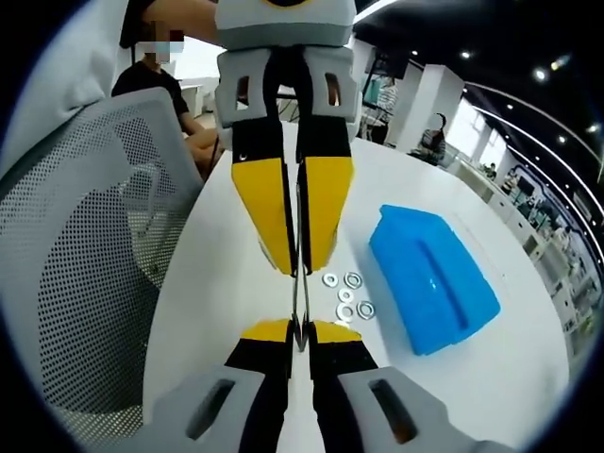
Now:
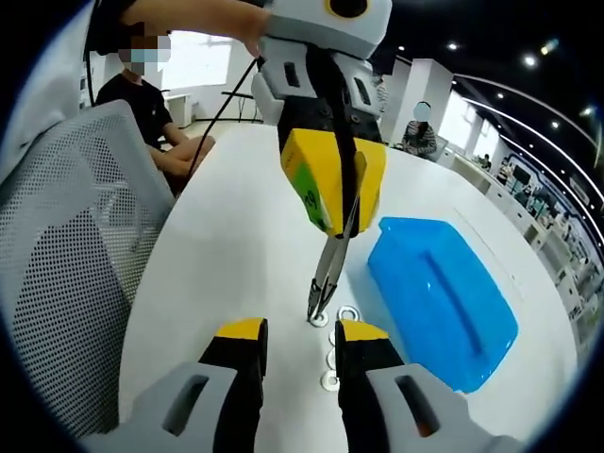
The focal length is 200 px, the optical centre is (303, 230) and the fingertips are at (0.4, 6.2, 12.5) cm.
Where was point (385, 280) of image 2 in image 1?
[384, 259]
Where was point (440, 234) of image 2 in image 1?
[433, 225]
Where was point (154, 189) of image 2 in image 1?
[186, 173]
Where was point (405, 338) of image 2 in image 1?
[401, 309]
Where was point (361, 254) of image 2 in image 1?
[364, 233]
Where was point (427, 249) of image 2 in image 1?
[422, 238]
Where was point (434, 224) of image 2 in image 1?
[428, 215]
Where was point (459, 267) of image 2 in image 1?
[449, 255]
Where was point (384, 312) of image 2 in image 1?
[384, 285]
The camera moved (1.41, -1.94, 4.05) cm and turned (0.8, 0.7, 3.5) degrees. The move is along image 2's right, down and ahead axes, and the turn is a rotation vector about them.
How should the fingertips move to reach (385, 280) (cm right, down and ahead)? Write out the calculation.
Same point in image 1: (384, 259)
Lens distortion: too large to triangulate
Estimated depth ≈ 16.7 cm
Right of the camera ≈ 7.5 cm
Down from the camera ≈ 4.6 cm
From the fingertips = (right, down, depth) − fingertips = (7.5, 4.6, 16.7) − (0.4, 6.2, 12.5) = (7.1, -1.6, 4.2) cm
Is that point where the fingertips would close? no
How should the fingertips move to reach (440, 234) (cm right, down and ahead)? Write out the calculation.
Same point in image 1: (433, 225)
Lens distortion: too large to triangulate
Estimated depth ≈ 20.6 cm
Right of the camera ≈ 17.1 cm
Down from the camera ≈ 0.5 cm
From the fingertips = (right, down, depth) − fingertips = (17.1, 0.5, 20.6) − (0.4, 6.2, 12.5) = (16.7, -5.7, 8.1) cm
Is that point where the fingertips would close? no
